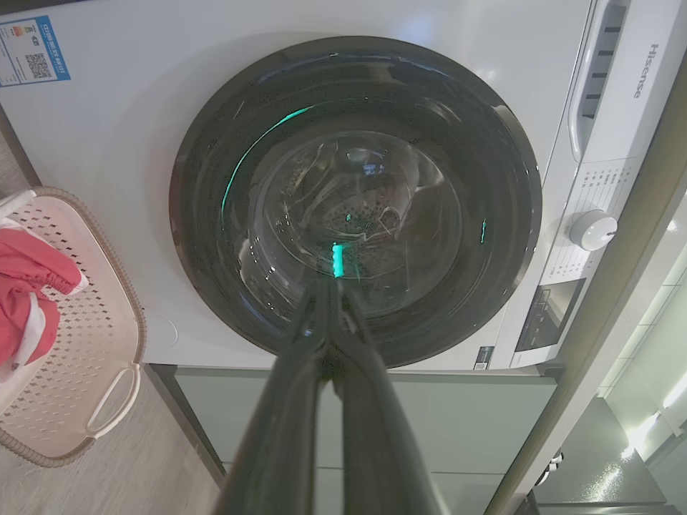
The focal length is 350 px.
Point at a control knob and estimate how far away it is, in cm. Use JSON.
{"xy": [592, 230], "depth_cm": 46.5}
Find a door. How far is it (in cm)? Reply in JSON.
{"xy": [353, 200], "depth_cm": 51.1}
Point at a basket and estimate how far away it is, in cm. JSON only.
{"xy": [109, 322], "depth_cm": 54.2}
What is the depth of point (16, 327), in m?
0.390
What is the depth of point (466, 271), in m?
0.503
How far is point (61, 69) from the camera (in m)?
0.422
